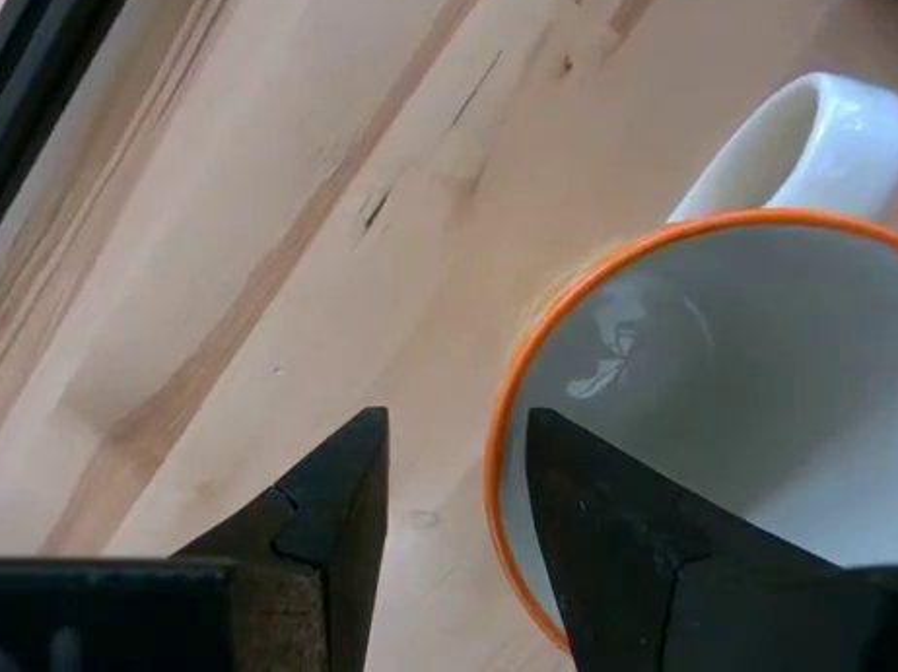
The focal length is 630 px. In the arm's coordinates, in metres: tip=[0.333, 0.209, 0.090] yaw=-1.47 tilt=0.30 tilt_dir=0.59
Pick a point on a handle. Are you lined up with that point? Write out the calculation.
Handle: pixel (817, 154)
Spot straight below the gripper: (484, 361)
Offset right in the picture ≈ 0.058 m
Offset up in the picture ≈ 0.048 m
Picture right, in the arm's axes = (cos(yaw), sin(yaw)) = (cos(-1.47), sin(-1.47)) = (0.101, -0.995)
Picture up, in the arm's axes = (-sin(yaw), cos(yaw)) = (0.995, 0.101)
Move = offset right × picture right + offset up × picture up = 0.058 × (0.101, -0.995) + 0.048 × (0.995, 0.101) = (0.054, -0.053) m
Goal = tip + move = (0.333, 0.209) + (0.054, -0.053) = (0.387, 0.156) m
Length of the move = √(0.054² + (-0.053)²) = 0.076 m
Lined up (within 0.02 m)? 0.076 ≥ 0.02, so no
